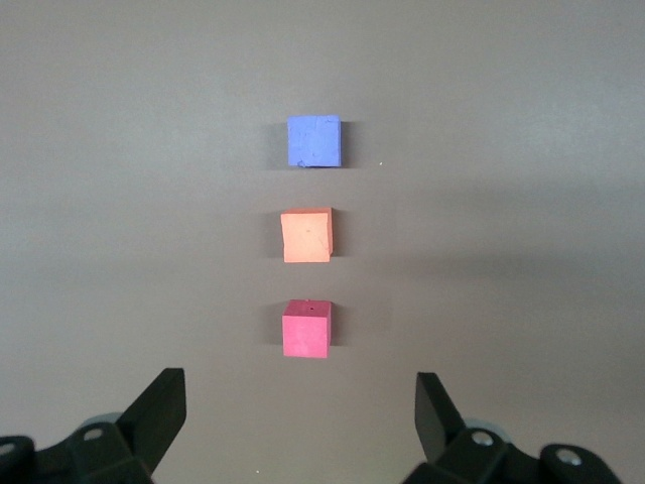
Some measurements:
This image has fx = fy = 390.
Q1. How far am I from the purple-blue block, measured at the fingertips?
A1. 360 millimetres.

